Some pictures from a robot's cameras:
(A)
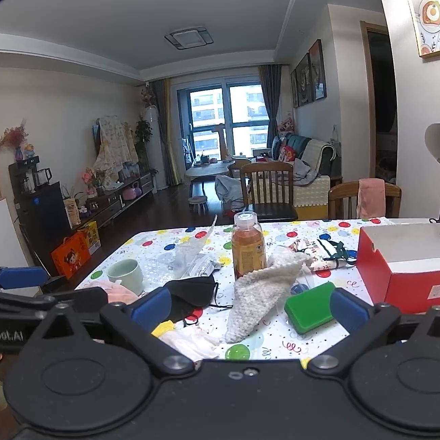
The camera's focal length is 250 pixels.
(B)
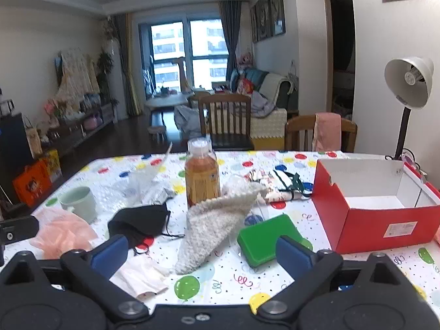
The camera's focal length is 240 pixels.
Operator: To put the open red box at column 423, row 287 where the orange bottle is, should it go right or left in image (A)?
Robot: left
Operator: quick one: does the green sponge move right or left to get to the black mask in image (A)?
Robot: left
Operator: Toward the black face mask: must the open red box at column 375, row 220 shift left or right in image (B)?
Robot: left
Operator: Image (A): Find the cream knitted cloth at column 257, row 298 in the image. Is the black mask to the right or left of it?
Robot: left
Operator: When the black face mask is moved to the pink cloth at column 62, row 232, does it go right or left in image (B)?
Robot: left
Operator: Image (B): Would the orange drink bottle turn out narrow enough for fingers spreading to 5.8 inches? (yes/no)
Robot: Yes
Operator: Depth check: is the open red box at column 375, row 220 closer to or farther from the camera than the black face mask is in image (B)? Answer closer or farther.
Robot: closer
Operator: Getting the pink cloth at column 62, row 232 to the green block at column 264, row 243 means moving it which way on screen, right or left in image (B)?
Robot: right
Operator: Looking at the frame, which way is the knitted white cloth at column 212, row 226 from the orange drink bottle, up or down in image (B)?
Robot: down
